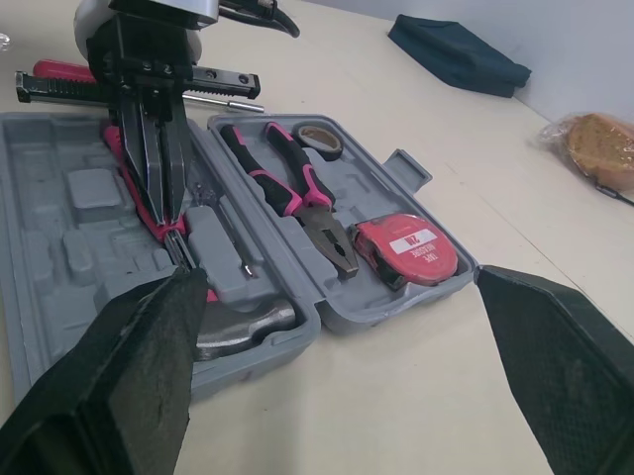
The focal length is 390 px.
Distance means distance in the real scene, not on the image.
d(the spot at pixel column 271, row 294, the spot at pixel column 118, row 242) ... 3.3 inches
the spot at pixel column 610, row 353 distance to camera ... 2.3 inches
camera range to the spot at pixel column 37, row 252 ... 7.2 inches
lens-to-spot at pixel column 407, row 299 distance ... 8.8 inches
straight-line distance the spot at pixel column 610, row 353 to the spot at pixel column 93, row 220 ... 8.6 inches
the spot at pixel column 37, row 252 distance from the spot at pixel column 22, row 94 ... 4.0 inches
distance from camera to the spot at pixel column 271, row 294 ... 8.1 inches
